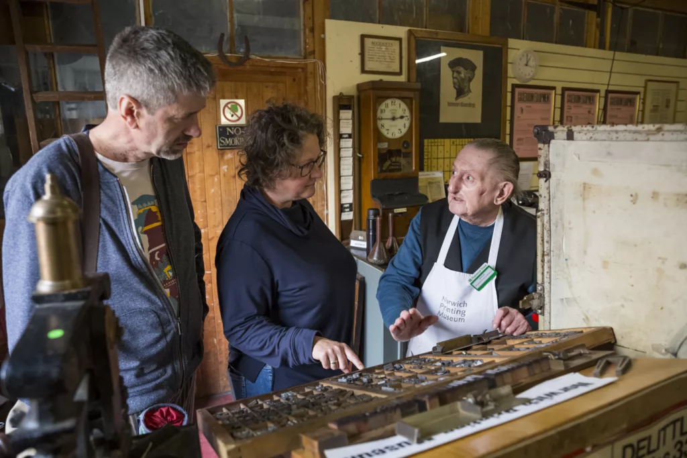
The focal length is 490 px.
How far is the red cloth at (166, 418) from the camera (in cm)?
88.5
